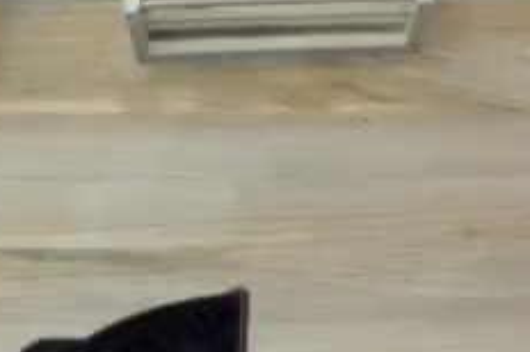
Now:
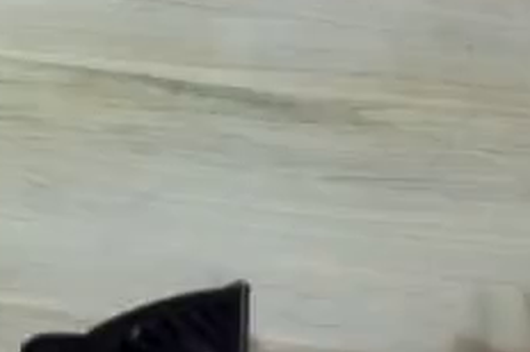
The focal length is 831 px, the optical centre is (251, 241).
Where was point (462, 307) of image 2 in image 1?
out of view
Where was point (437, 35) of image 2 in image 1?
[277, 176]
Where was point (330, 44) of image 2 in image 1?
[179, 197]
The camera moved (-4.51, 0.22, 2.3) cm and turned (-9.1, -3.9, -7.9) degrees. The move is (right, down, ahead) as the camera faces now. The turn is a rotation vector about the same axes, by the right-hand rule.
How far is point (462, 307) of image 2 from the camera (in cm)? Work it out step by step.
In image 1: out of view, so can't triangulate
Depth ≈ 43.6 cm
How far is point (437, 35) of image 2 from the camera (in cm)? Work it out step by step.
In image 1: (277, 176)
Lens distortion: small
Without the rotation = (277, 176) rotated by (9.1, 3.9, 7.9) degrees = (353, 48)
Shift in x = 353 - 437 = -84 px
Pixels from centre = 353 - 251 = 102 px
Depth = (focal length * move right - pixels from centre * move ahead) / shift = (831 * (-4.51) - 102 * 2.3) / (-84) = (-3747.81 - 234.6) / (-84) = -3982.41 / (-84) = 47.4 cm
